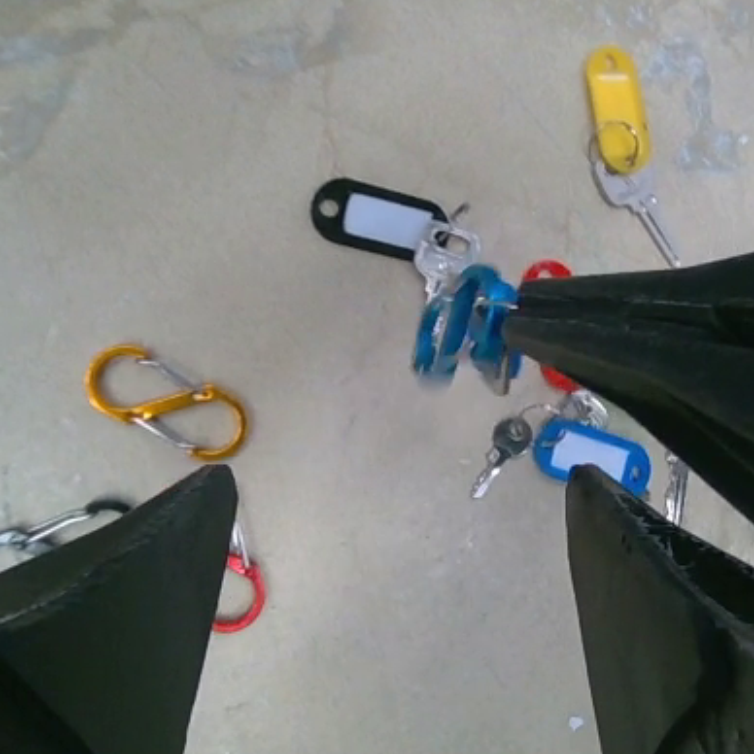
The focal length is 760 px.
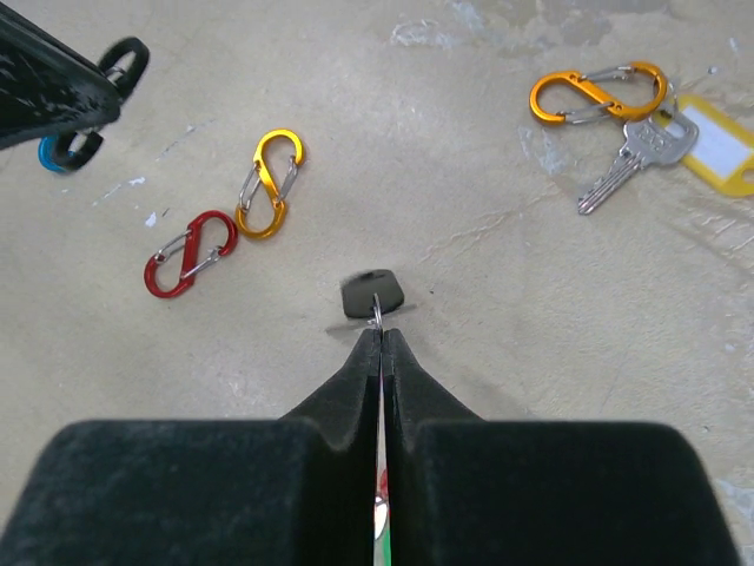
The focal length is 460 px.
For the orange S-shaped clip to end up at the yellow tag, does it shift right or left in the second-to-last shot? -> right
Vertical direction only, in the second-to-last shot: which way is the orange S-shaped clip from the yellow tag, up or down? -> down
